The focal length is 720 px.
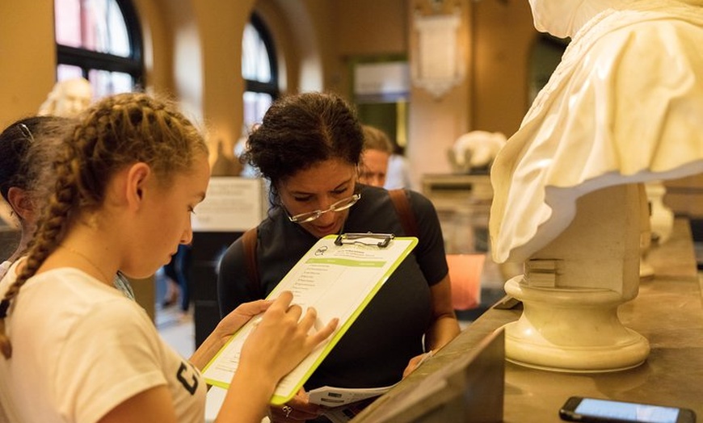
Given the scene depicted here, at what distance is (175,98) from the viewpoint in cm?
144

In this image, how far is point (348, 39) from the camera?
13.6 m

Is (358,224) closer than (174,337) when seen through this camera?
Yes

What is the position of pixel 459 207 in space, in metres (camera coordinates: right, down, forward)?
(1.10, -0.05, 7.33)

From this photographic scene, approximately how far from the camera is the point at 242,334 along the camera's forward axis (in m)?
1.43

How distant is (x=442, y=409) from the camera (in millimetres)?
920

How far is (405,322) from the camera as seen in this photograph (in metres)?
1.83

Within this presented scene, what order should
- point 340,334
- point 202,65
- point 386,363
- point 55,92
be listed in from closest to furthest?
1. point 340,334
2. point 386,363
3. point 55,92
4. point 202,65

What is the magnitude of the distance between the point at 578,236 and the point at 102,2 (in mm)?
8405

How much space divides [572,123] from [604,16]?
303 mm

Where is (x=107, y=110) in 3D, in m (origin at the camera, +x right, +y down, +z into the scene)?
(-0.38, -0.16, 1.13)

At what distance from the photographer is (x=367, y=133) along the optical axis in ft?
9.88

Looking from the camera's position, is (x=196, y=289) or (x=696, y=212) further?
(x=696, y=212)

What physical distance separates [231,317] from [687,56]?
98 cm

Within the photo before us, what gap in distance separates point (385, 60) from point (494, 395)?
13027 millimetres

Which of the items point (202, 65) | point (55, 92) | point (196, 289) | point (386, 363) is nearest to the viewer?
point (386, 363)

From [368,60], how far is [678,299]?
39.7 ft

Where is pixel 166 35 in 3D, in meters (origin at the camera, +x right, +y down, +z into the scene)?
(-2.41, -2.29, 9.34)

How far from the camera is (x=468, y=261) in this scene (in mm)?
2654

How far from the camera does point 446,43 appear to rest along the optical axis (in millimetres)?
12062

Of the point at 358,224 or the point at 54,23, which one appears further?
the point at 54,23

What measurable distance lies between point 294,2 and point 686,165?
11.7 meters

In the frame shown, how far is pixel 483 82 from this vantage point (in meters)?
12.6
